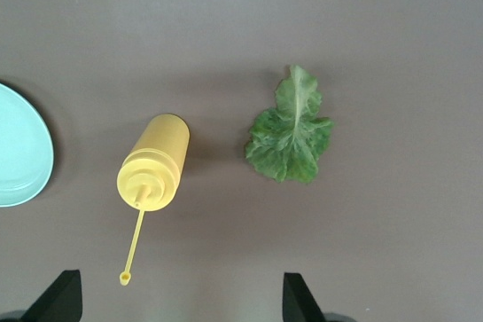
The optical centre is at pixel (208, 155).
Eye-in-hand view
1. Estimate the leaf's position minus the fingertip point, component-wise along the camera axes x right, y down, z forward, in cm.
(12.4, -7.8, 32.2)
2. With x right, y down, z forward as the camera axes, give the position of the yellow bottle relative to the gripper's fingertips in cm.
(-4.7, -4.3, 17.8)
